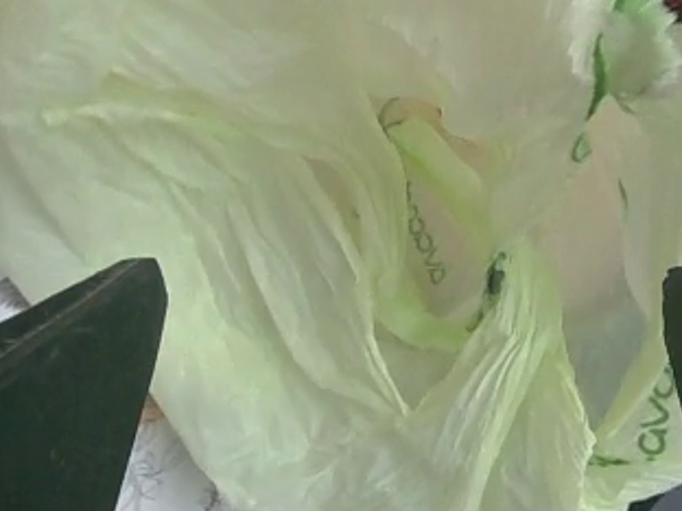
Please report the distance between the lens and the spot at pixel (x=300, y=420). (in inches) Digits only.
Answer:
12.9
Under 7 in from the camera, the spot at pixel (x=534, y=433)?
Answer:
No.
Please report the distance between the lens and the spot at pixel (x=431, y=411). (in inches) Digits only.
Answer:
11.2
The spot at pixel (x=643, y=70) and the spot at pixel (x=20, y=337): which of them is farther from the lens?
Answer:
spot at pixel (x=643, y=70)
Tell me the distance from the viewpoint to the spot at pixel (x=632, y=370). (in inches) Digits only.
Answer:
9.3
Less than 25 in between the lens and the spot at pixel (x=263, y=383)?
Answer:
Yes.
